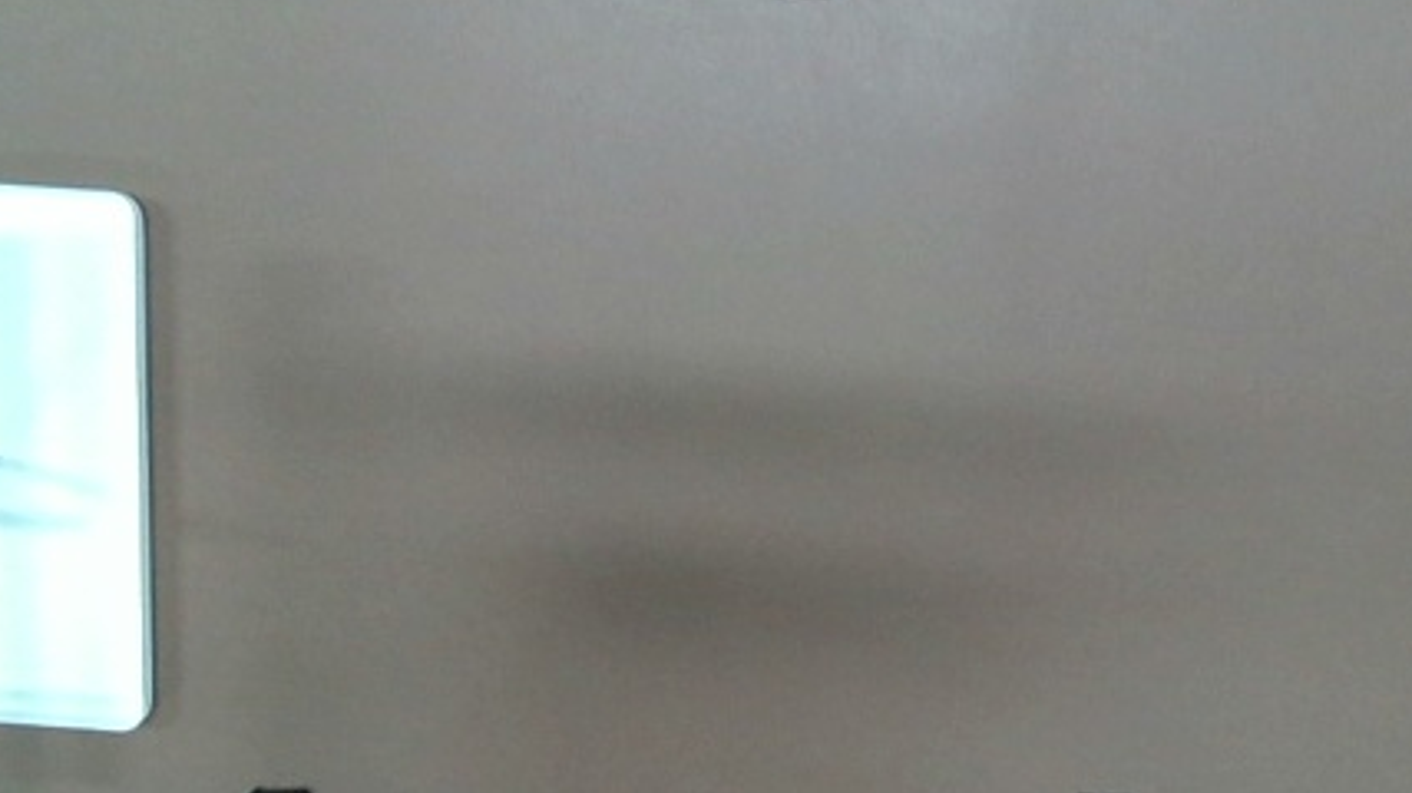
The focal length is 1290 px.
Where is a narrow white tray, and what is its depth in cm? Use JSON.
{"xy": [38, 259], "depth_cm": 54.4}
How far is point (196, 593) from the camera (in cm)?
57.2
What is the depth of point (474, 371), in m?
0.55
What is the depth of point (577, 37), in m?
0.53
